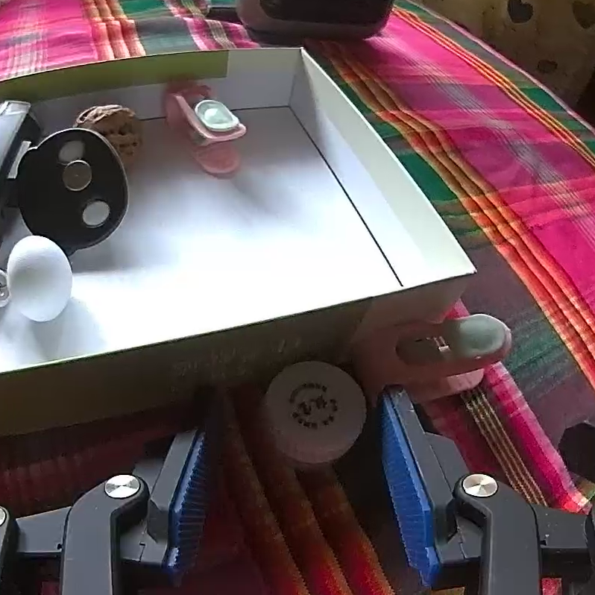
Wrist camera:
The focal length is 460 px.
Operator: To drag a selection box from the center of the round pale puck at [315, 413] to the center of the black disc at [72, 197] in top-origin pixel coordinates, would the y displacement be positive or negative?
Robot: negative
Operator: Picture a shutter sliding down over the image from the top. Which gets covered first: the black disc at [72, 197] or the round pale puck at [315, 413]?
Robot: the black disc
Operator: Suppose a toss meant for the round pale puck at [315, 413] hit the black disc at [72, 197] instead. Did it go wide to the right or left of the target, as seen by the camera?
Robot: left
Operator: Which direction, right or left, would the black disc at [72, 197] need to go to end up on the other side of the round pale puck at [315, 413] as seen by the camera?
Robot: right
